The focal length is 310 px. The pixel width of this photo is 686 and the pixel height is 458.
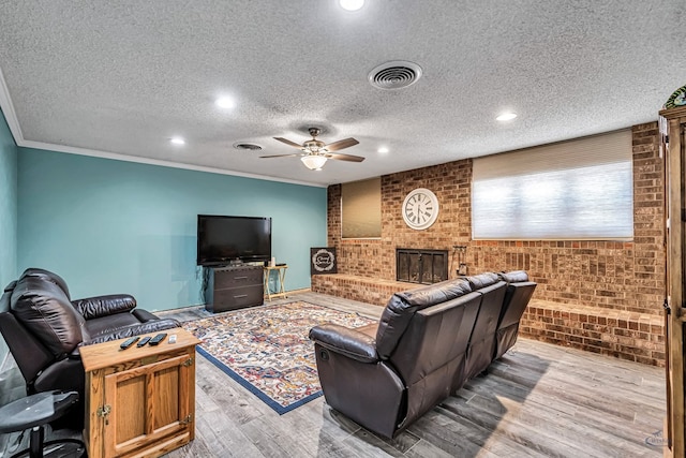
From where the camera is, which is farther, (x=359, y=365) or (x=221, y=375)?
(x=221, y=375)

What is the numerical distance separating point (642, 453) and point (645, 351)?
6.00 feet

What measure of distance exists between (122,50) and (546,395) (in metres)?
4.04

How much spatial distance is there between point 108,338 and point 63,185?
137 inches

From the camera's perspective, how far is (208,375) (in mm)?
2896

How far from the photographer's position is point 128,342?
1.86 m

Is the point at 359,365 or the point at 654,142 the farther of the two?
the point at 654,142

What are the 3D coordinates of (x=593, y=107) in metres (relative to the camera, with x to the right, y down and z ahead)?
(2.40, -1.16, 2.95)

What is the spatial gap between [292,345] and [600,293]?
378cm

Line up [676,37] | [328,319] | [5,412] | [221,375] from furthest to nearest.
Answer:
[328,319] → [221,375] → [676,37] → [5,412]

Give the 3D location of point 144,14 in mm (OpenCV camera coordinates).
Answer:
(-1080, -1165, 1675)

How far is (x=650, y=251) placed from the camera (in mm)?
3426

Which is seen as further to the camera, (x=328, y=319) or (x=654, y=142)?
(x=328, y=319)

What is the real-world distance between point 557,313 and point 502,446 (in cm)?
241

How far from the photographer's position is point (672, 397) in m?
1.39

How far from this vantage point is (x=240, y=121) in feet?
10.8

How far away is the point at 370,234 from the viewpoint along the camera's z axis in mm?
6594

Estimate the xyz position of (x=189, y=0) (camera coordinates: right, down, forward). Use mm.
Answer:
(-781, -1159, 1564)

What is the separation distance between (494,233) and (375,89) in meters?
3.21

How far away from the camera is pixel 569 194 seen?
4004 millimetres

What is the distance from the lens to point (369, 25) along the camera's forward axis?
68.9 inches

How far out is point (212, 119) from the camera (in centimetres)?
322

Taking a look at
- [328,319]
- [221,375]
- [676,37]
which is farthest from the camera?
[328,319]
